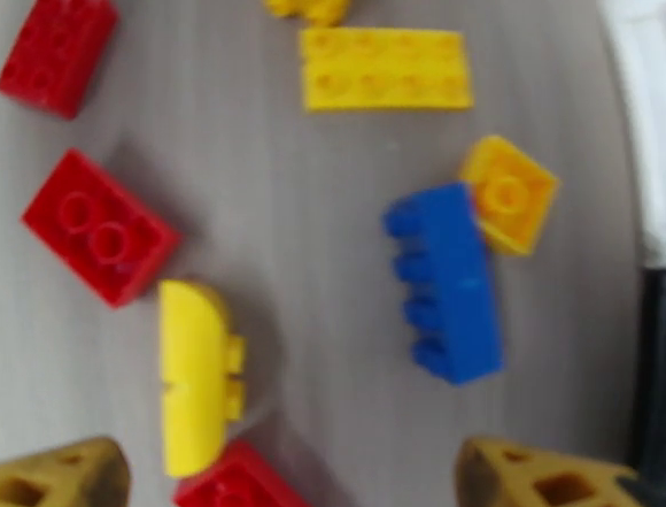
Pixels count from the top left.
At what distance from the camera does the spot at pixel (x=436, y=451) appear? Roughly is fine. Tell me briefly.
Maybe 18 cm.
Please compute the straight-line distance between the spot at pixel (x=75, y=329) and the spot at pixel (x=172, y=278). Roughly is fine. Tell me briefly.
Around 4 cm, point to point.
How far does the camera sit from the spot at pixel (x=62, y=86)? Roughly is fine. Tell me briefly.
Depth: 14 cm.
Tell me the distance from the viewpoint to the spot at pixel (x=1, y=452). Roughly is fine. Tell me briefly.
Maybe 15 cm.
